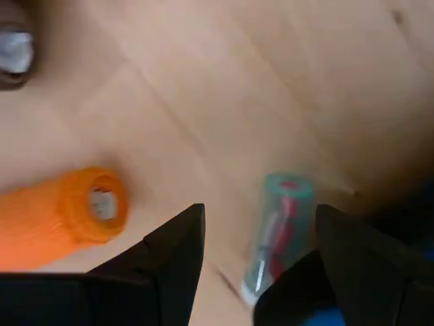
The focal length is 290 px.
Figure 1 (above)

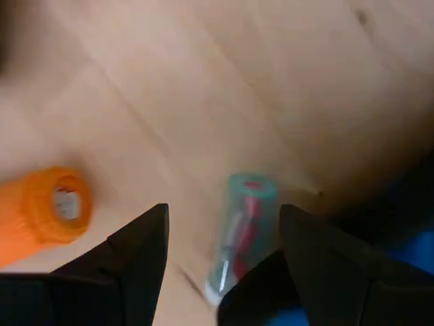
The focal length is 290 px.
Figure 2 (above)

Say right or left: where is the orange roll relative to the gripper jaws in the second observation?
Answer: left
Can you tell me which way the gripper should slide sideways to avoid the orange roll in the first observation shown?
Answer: right
